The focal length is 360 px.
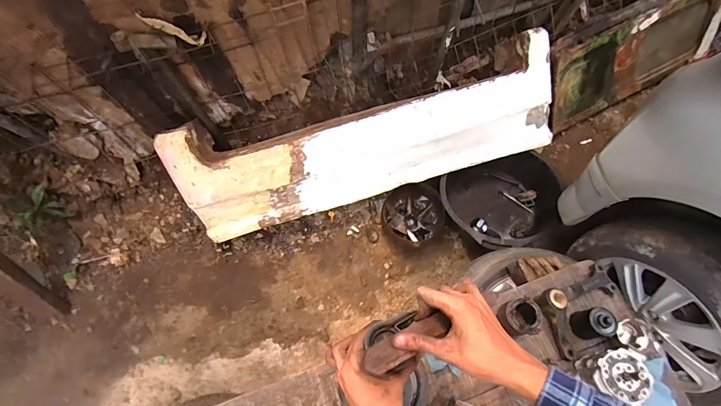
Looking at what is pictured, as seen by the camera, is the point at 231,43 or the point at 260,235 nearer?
the point at 231,43

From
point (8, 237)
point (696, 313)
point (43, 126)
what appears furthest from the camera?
point (8, 237)

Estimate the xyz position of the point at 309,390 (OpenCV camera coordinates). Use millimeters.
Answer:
(-111, 405, 775)

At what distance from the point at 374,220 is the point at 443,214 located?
272mm

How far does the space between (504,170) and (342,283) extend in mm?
815

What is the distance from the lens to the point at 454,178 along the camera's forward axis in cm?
156.0

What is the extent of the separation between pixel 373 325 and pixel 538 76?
46.40 inches

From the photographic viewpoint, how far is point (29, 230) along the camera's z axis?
136.9 cm

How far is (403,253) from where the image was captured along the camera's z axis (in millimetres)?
1392

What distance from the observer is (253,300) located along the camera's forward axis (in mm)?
1318

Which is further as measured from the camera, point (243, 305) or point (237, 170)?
point (243, 305)

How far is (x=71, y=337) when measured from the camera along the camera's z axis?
1.249 metres

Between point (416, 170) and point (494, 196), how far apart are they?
427 mm

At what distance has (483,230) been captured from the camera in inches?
54.97

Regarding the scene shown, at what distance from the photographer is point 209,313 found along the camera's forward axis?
1.303 meters

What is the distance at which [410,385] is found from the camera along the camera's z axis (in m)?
0.652

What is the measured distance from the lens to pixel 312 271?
54.16 inches

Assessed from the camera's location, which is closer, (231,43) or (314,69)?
(231,43)

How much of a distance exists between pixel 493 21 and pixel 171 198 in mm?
1469

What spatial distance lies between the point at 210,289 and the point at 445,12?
1.343 meters

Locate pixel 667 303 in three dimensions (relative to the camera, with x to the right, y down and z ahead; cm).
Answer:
(83.2, 27.2, 97.1)

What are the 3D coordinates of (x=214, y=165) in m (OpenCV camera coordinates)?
(-0.460, -0.117, 1.129)

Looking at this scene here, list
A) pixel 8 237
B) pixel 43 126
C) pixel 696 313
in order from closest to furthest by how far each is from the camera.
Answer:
pixel 696 313, pixel 43 126, pixel 8 237
